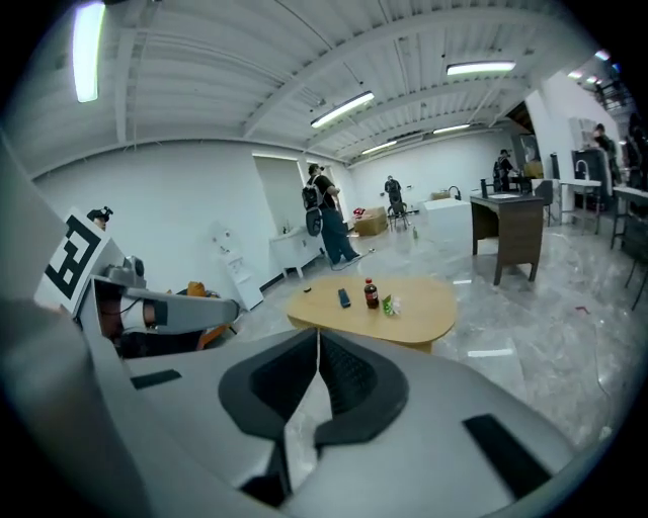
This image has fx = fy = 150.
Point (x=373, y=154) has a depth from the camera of 4.97 metres.
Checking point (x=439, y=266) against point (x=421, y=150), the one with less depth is point (x=439, y=266).
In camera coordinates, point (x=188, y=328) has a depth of 0.10 metres.
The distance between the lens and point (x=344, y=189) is 5.25 metres.
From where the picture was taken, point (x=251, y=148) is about 2.55 metres away.
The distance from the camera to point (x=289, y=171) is 3.46 metres.
